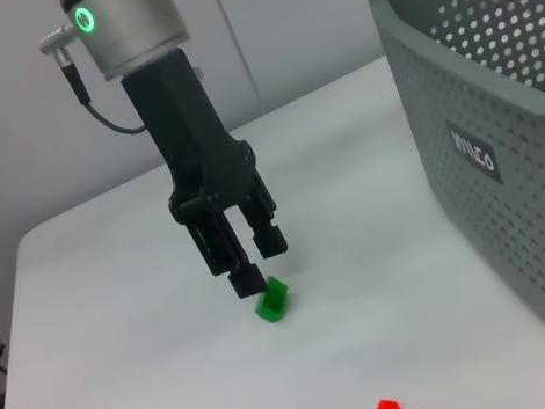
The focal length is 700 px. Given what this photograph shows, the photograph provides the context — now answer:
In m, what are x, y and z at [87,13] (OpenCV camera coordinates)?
(-0.100, -0.103, 0.385)

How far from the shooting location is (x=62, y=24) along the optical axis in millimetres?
738

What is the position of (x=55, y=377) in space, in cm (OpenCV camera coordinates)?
(-16.3, 13.0, 53.3)

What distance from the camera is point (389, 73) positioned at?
30.13 inches

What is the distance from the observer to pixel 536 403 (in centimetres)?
34.8

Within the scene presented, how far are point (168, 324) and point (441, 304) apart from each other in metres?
0.209

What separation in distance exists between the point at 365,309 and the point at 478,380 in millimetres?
99

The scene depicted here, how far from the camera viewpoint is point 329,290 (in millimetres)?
488

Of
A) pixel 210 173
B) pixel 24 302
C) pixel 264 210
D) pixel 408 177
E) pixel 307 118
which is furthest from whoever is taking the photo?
pixel 307 118

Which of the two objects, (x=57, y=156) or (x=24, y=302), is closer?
(x=24, y=302)

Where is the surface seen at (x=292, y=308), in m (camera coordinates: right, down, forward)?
(0.014, 0.073, 0.487)

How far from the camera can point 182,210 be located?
1.371ft

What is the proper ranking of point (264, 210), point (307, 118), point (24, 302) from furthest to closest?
point (307, 118) → point (24, 302) → point (264, 210)

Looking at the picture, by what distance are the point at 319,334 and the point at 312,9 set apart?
463 millimetres

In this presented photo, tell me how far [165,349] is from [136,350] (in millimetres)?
26

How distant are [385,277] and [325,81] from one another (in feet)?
1.362

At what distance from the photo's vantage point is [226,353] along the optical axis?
1.560ft

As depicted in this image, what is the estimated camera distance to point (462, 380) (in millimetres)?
377

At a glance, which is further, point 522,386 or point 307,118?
point 307,118

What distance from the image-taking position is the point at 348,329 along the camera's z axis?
447mm

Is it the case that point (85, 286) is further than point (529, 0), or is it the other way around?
point (85, 286)

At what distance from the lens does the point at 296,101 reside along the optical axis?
80.4 centimetres

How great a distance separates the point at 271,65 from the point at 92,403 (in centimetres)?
46.2
